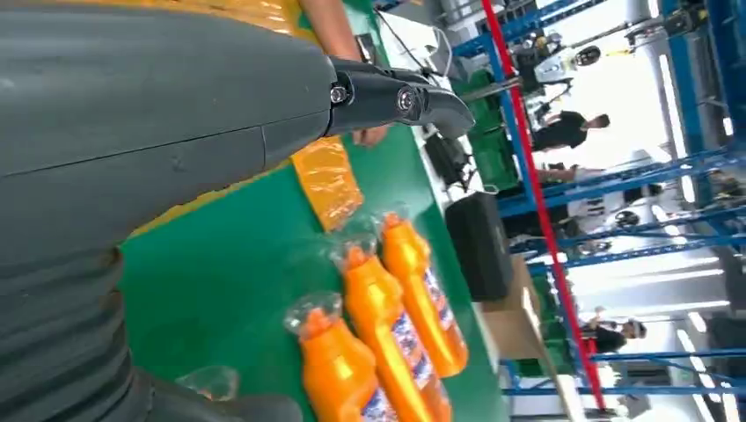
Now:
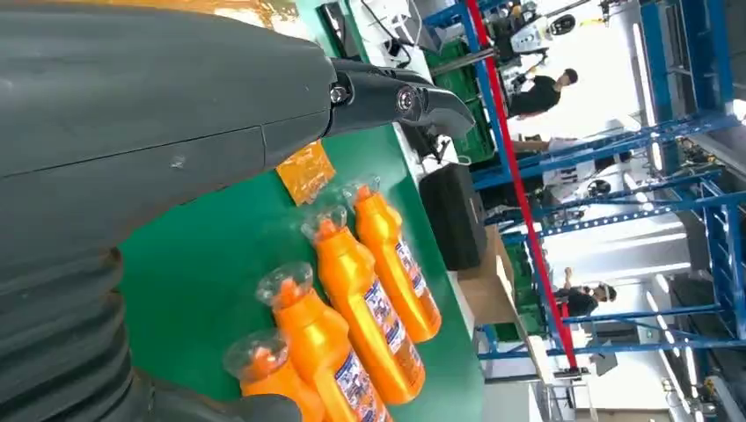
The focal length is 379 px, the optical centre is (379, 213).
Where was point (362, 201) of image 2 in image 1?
[390, 229]
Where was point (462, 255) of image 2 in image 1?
[487, 284]
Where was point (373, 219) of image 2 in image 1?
[401, 247]
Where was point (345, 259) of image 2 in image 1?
[373, 289]
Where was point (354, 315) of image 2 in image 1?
[381, 347]
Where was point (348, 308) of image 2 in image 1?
[376, 340]
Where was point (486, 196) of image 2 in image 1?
[509, 224]
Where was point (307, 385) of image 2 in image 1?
[332, 421]
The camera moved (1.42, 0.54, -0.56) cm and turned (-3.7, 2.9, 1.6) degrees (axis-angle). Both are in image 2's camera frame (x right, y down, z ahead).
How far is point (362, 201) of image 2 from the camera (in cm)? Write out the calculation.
Same point in image 1: (390, 229)
Lens distortion: small
Without the rotation = (390, 229) rotated by (3.7, -2.9, -1.6) degrees = (371, 204)
Disparity in x = 371 - 362 = 9 px, too small to triangulate
Depth ~ 59.5 cm
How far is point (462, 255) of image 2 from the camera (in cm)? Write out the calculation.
Same point in image 1: (487, 284)
Lens distortion: small
Without the rotation = (487, 284) rotated by (3.7, -2.9, -1.6) degrees = (467, 255)
Disparity in x = 467 - 462 = 5 px, too small to triangulate
Depth ~ 93.2 cm
